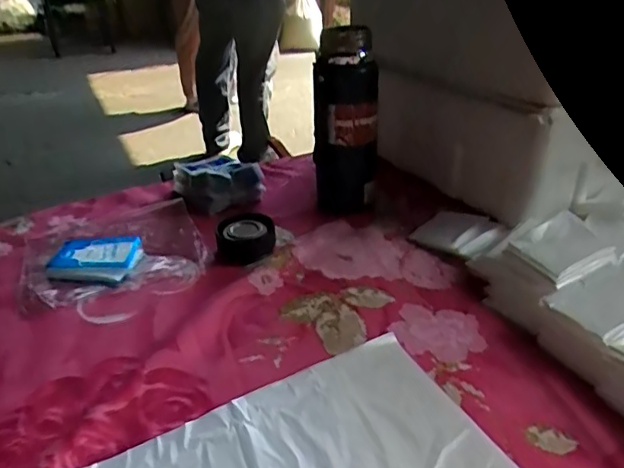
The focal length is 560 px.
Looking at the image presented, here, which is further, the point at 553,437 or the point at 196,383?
the point at 196,383

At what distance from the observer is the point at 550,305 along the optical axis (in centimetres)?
48.4

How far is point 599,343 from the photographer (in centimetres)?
44.6

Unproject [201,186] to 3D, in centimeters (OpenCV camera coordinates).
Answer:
(-14.2, -6.1, 71.0)

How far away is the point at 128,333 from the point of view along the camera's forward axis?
1.728 ft

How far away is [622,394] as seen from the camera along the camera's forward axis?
1.409 ft

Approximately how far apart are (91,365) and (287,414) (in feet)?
0.620

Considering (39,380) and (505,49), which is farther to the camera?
(505,49)

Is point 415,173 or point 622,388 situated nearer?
point 622,388

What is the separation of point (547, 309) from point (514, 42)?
0.262m

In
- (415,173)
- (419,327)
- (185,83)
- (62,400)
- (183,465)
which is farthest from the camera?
(185,83)

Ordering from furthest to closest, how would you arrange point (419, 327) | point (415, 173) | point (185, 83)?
point (185, 83)
point (415, 173)
point (419, 327)

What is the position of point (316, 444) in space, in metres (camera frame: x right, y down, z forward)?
(0.004, 0.157, 0.414)

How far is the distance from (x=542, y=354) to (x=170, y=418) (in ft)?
1.065

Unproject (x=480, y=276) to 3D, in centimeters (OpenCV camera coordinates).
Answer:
(17.0, 4.3, 56.2)

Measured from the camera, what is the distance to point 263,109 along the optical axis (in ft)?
6.548

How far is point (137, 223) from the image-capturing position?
673 millimetres

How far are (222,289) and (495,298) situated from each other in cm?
27.2

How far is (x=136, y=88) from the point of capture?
1.702 m

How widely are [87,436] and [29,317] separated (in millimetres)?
182

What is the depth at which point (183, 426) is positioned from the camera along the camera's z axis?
42.4 cm

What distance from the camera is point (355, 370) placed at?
0.474 metres

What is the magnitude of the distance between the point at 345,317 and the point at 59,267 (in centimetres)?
33.2
